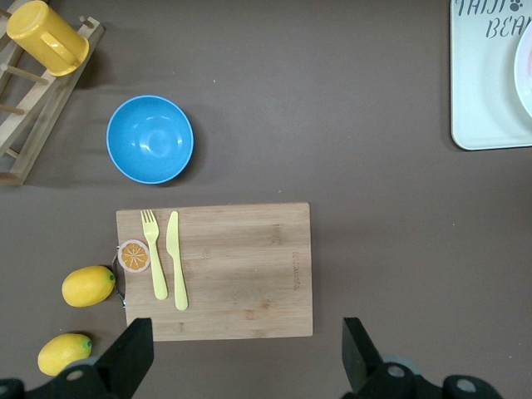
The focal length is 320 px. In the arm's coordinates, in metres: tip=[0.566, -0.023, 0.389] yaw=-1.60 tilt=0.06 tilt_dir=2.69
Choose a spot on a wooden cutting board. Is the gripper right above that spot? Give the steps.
Wooden cutting board: at (246, 253)
Where the gripper would land: (268, 208)
Gap right in the picture ~ -0.039 m
Gap up in the picture ~ -0.077 m
Picture right, in the arm's axes = (cos(yaw), sin(yaw)) = (cos(-1.60), sin(-1.60)) = (-0.029, -1.000)
Picture up, in the arm's axes = (-sin(yaw), cos(yaw)) = (1.000, -0.029)
Move = gap right * picture right + gap up * picture up = -0.039 * (-0.029, -1.000) + (-0.077) * (1.000, -0.029) = (-0.076, 0.041) m
Goal = tip + move = (0.566, -0.023) + (-0.076, 0.041) = (0.490, 0.018) m
Distance to move = sqrt((-0.076)**2 + 0.041**2) = 0.086 m
Lined up (within 0.02 m)? 0.086 >= 0.02, so no
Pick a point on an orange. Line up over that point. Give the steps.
Orange: at (134, 253)
Where the gripper would land: (268, 208)
Gap right in the picture ~ -0.230 m
Gap up in the picture ~ -0.073 m
Picture right, in the arm's axes = (cos(yaw), sin(yaw)) = (cos(-1.60), sin(-1.60)) = (-0.029, -1.000)
Picture up, in the arm's axes = (-sin(yaw), cos(yaw)) = (1.000, -0.029)
Move = gap right * picture right + gap up * picture up = -0.230 * (-0.029, -1.000) + (-0.073) * (1.000, -0.029) = (-0.066, 0.232) m
Goal = tip + move = (0.566, -0.023) + (-0.066, 0.232) = (0.500, 0.209) m
Distance to move = sqrt((-0.066)**2 + 0.232**2) = 0.241 m
Lined up to begin with (within 0.02 m)? 0.241 >= 0.02, so no
